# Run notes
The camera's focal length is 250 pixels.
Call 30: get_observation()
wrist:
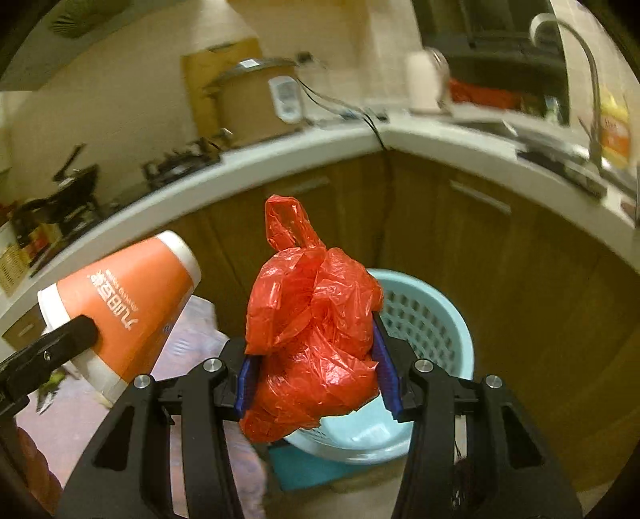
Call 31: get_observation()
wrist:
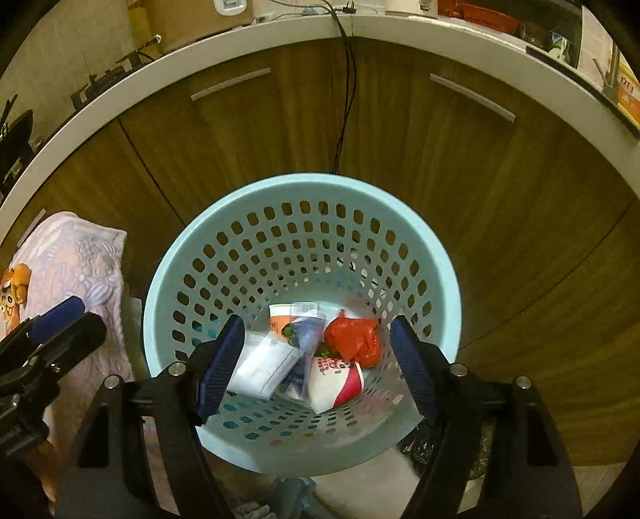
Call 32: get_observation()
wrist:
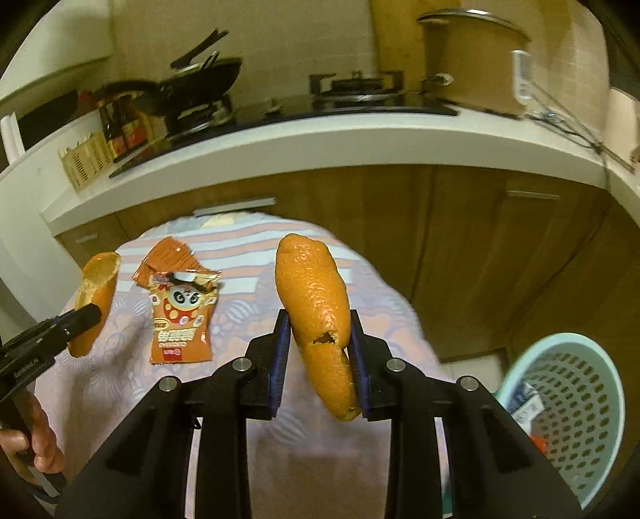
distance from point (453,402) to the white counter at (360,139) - 11.2 inches
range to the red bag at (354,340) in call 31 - 12.7 inches
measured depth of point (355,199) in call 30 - 23.4 inches
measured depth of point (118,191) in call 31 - 13.2 inches
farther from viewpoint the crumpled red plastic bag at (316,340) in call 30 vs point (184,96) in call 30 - point (184,96) in call 30
